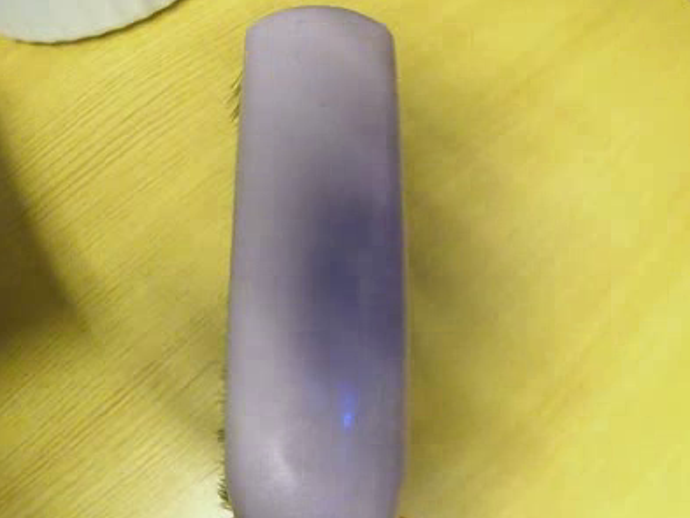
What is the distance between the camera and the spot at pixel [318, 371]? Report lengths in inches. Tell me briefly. The spot at pixel [318, 371] sits 3.7 in from the camera.
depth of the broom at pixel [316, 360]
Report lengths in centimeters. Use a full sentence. Seen from the camera, the broom at pixel [316, 360] lies at a depth of 9.4 cm.
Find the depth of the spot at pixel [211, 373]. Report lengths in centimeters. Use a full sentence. Relative to the camera, the spot at pixel [211, 373] sits at a depth of 23.9 cm.
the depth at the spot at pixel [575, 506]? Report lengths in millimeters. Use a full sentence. The distance from the camera to the spot at pixel [575, 506] is 235 mm.
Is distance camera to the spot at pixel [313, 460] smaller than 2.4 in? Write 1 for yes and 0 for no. 0
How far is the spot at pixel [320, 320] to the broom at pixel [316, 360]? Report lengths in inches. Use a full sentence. In the real scene, the spot at pixel [320, 320] and the broom at pixel [316, 360] are separated by 0.3 in, point to point.
